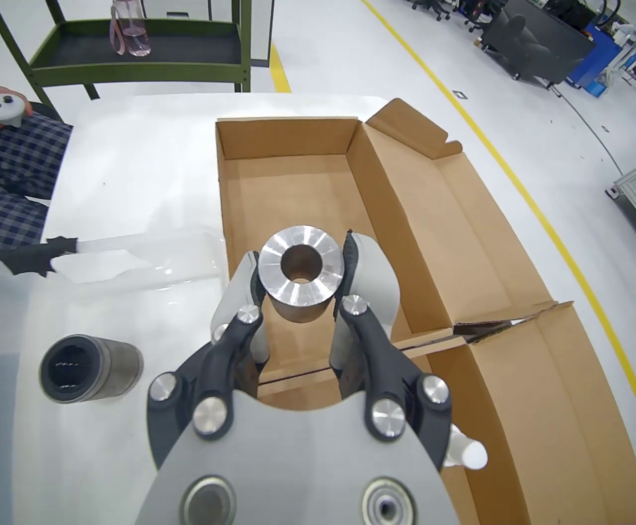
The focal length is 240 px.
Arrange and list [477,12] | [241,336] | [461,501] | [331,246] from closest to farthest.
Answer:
[241,336], [331,246], [461,501], [477,12]

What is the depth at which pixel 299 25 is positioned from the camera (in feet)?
6.642

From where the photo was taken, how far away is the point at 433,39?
2.554 metres

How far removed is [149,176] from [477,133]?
88.27 inches

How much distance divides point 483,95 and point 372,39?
1199mm

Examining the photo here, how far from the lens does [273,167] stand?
0.378 metres

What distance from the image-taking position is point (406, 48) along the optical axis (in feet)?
7.335

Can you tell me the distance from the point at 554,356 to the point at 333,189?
412 mm

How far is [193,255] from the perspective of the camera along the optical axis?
240 millimetres

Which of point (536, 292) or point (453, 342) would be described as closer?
point (453, 342)

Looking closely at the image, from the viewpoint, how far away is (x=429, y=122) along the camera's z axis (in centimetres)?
39.2

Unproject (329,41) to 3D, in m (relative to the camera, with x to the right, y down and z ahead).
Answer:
(0.190, -1.839, 1.970)

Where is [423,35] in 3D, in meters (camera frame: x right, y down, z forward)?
(1.333, -2.502, 2.531)

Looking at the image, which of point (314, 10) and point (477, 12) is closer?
point (314, 10)

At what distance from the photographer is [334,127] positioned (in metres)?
0.364

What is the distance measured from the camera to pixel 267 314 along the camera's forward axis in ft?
0.921

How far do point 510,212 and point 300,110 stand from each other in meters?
1.593

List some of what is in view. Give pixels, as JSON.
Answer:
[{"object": "metal ring", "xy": [300, 274]}]
